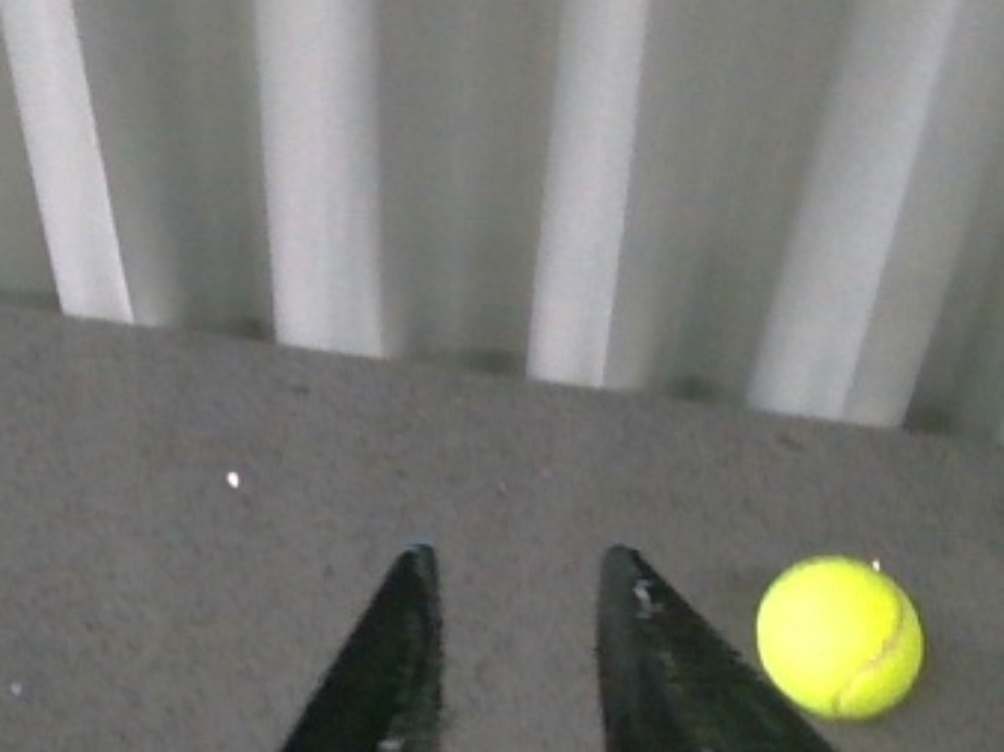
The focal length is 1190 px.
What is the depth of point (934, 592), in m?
0.579
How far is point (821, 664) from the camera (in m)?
0.493
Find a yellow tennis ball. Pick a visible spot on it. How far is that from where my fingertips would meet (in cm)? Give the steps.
Where the fingertips would meet: pixel (494, 594), depth ≈ 10.2 cm
Yellow tennis ball: pixel (839, 631), depth ≈ 49.1 cm
Ahead = object depth - fingertip depth = 49.1 - 10.2 = 38.9 cm
Right of the fingertips ≈ 17.8 cm
Down from the fingertips ≈ 9.8 cm
Total distance = √(ahead² + right² + down²) = √(38.9² + 17.8² + 9.8²) = 43.9 cm
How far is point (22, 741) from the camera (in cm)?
49.5
